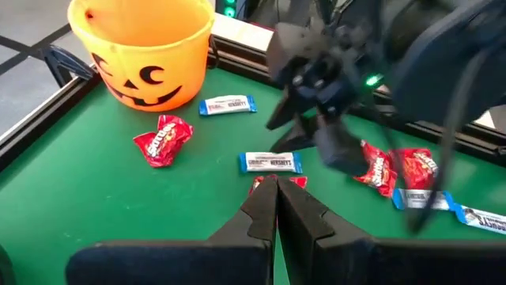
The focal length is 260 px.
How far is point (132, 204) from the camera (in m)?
0.317
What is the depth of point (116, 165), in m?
0.343
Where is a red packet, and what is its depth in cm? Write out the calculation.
Position in the image: (160, 145)
Edges: (145, 157), (185, 122)
Size in pixels = sqrt((185 - 145)^2 + (157 - 122)^2) = 53 px
Real size ≈ 7.4 cm
Distance from the camera = focal length * real size / size in pixels = 260 * 7.4 / 53 = 36.3 cm
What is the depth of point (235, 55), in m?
0.509
